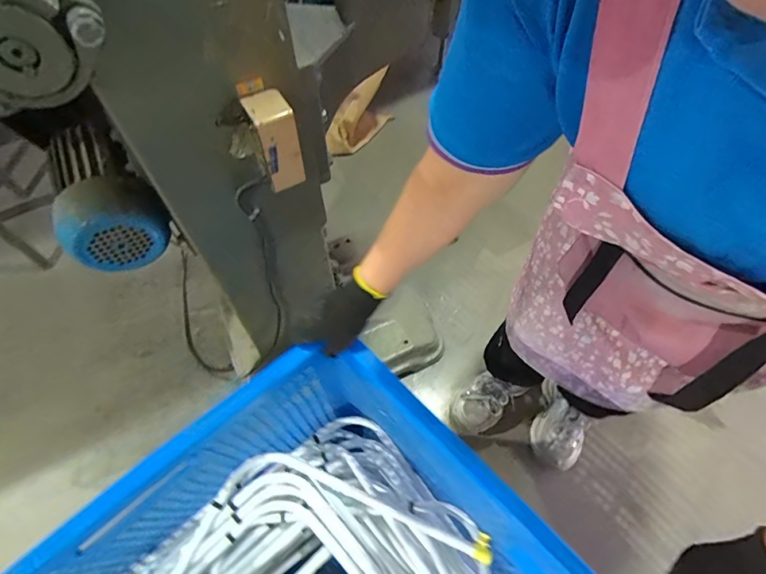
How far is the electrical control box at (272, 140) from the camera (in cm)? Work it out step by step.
Opposite edges: (260, 91), (296, 185)
True span ~ 12.3 cm
Span in the image = sqrt((296 - 260)**2 + (185 - 91)**2) = 101 px
Focal length ~ 420 px
Distance from the camera = focal length * true span / span in the image = 420 * 12.3 / 101 = 51.1 cm
